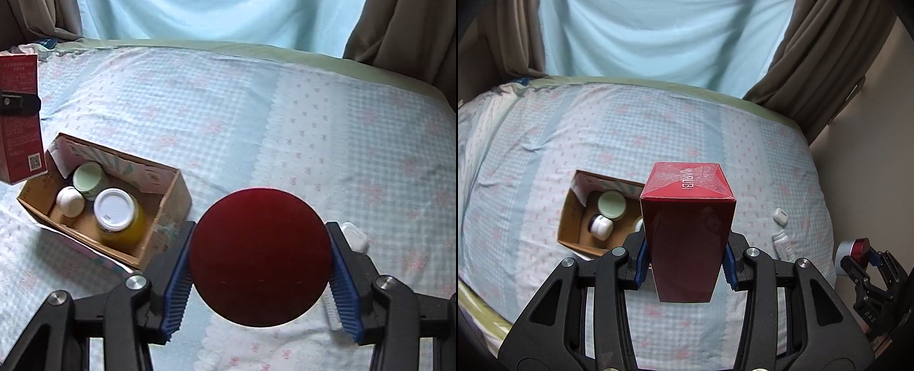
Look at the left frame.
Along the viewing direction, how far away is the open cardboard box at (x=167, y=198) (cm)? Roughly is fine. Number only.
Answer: 41
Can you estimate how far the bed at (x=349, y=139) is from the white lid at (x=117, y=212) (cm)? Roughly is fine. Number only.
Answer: 47
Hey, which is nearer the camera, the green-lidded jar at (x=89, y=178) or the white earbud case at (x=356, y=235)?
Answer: white earbud case
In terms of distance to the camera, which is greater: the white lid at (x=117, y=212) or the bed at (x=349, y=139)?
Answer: bed
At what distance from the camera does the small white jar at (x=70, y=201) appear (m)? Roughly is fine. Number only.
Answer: 0.47
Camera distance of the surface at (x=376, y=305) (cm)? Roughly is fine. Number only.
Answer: 6
